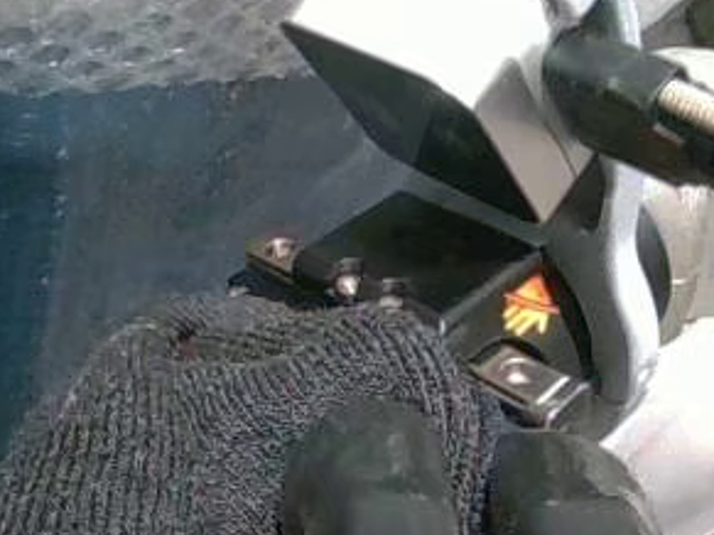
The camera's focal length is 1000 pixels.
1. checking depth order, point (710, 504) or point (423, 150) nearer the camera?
point (423, 150)
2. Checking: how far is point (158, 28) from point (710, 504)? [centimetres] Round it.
37
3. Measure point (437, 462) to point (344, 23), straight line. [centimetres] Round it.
8
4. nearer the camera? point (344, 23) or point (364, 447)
point (364, 447)
